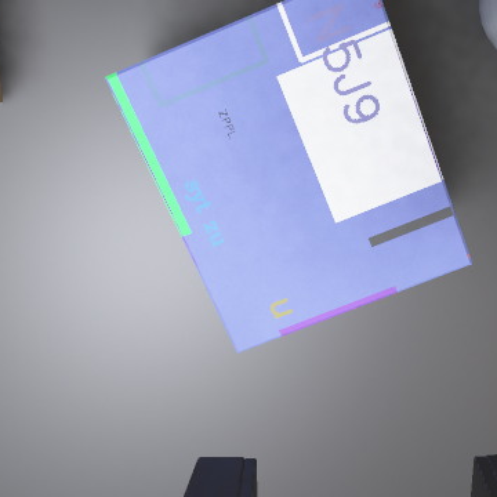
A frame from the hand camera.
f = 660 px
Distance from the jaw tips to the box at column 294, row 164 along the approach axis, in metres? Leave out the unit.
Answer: 0.087
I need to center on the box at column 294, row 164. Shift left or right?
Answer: left
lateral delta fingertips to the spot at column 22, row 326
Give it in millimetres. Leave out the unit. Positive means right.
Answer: -113
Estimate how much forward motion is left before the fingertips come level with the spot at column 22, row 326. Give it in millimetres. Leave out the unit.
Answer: 135
